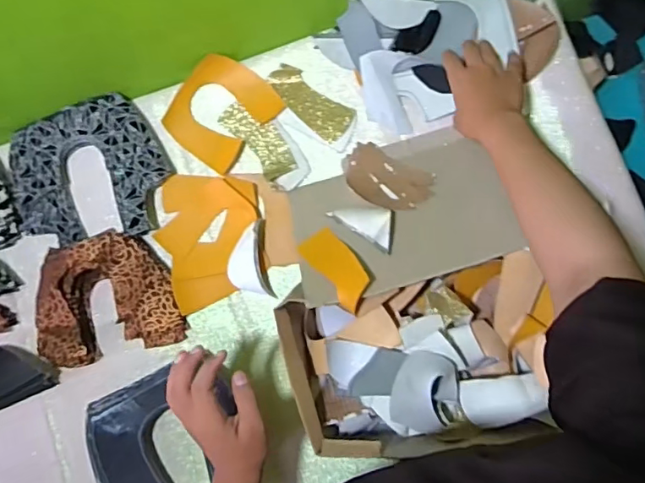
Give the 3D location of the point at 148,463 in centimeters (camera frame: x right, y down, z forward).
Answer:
(-20.3, 26.0, 64.8)

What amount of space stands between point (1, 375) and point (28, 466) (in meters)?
0.127

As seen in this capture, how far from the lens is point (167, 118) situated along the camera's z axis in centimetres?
71.2

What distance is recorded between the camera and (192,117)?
71.8cm

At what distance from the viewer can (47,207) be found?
0.718m

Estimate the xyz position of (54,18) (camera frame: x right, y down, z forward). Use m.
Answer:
(-0.274, -0.229, 0.578)

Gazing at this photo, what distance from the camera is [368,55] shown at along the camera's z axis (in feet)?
2.253

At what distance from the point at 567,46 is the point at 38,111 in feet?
2.263

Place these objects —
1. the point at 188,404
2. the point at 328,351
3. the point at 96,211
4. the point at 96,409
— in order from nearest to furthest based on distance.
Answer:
the point at 188,404
the point at 328,351
the point at 96,409
the point at 96,211

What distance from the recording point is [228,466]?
50.5cm

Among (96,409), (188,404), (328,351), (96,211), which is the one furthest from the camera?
(96,211)

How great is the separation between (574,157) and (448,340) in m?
0.289

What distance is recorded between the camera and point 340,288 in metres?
0.562

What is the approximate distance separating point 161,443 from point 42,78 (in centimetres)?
46.9

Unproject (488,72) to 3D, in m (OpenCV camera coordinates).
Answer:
(0.184, -0.189, 0.591)

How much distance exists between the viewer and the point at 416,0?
0.651m

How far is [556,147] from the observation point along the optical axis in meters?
0.654

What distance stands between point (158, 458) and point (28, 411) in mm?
178

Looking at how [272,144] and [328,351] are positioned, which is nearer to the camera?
[328,351]

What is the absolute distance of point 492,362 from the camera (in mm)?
580

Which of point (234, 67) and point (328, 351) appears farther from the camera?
point (234, 67)

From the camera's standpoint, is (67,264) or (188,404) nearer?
(188,404)

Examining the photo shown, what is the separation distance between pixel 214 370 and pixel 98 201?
17.12 inches
